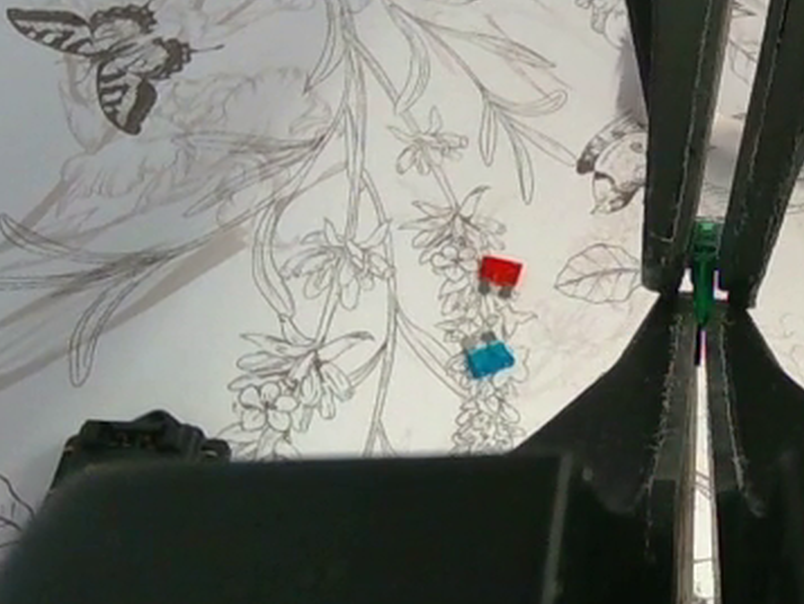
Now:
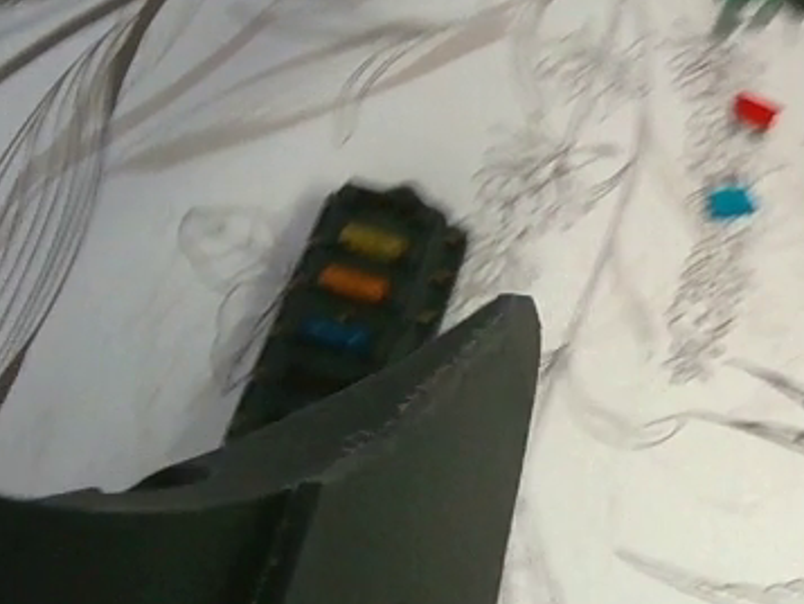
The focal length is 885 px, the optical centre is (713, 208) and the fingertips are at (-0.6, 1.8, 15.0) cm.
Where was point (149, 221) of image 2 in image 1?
out of view
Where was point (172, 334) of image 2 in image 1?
out of view
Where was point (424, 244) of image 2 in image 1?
[178, 465]
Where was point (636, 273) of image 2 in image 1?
[408, 445]
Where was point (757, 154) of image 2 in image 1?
[510, 308]
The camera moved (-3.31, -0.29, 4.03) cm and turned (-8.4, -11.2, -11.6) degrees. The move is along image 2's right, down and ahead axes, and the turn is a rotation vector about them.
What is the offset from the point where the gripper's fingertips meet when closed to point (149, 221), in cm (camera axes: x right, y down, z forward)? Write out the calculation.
Match in image 1: out of view, so can't triangulate
Depth ≈ 30.2 cm
Right of the camera ≈ -19.5 cm
Down from the camera ≈ 0.5 cm
Offset = (right, down, depth) - fingertips = (-19.5, 0.5, 30.2) - (-0.6, 1.8, 15.0) = (-18.9, -1.3, 15.2) cm
Would closing now pinch that exact spot? no
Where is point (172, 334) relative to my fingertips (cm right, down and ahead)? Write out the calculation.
Match in image 1: out of view, so can't triangulate
Depth ≈ 29.1 cm
Right of the camera ≈ -18.0 cm
Down from the camera ≈ 4.2 cm
Offset = (right, down, depth) - fingertips = (-18.0, 4.2, 29.1) - (-0.6, 1.8, 15.0) = (-17.4, 2.4, 14.1) cm
Would closing now pinch that exact spot? no
